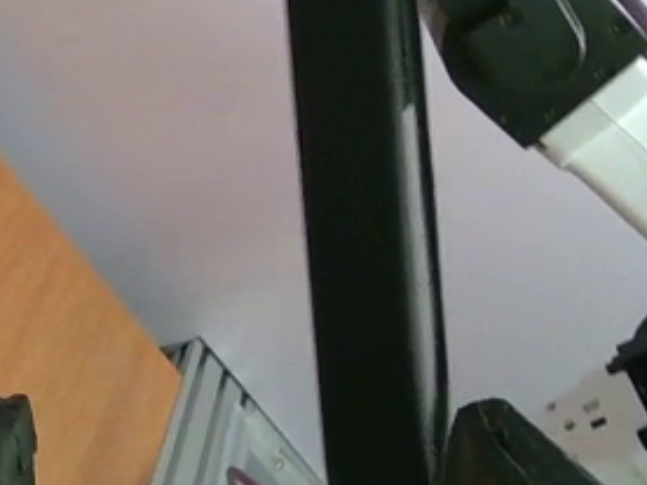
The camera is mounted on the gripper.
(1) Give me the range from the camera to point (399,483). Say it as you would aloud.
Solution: one hundred nine millimetres
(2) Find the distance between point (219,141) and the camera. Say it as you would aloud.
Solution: seven hundred sixty millimetres
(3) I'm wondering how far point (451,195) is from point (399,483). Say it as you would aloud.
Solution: six hundred seventy-eight millimetres
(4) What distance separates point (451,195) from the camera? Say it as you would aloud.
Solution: seven hundred seventy-seven millimetres
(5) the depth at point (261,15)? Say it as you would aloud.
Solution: seven hundred nine millimetres
